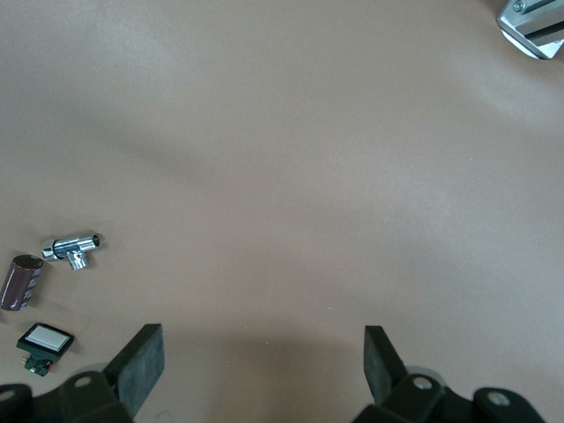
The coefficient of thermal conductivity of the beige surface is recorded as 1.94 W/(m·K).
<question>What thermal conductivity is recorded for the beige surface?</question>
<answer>The recorded thermal conductivity of the beige surface is 1.94 W/(m·K).</answer>
<question>Give me the range from the camera to point (400,210).</question>
<answer>Roughly 16.9 inches.</answer>
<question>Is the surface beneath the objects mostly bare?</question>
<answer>Yes, it is mostly bare.</answer>
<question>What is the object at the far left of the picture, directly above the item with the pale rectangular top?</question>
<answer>A dark brown cylinder</answer>
<question>From this vantage point, how far off is the chrome fitting near (72,250)?</question>
<answer>About 15.5 inches.</answer>
<question>What's the depth to the brown cylinder near (19,282)?</question>
<answer>Approximately 15.5 inches.</answer>
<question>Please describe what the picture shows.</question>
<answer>A robot's two dark gripper fingers extend over a mostly bare beige surface, with a chrome fitting, a dark brown cylinder and a small black device with a pale rectangular top on the left, and part of a metallic object in the upper right corner.</answer>
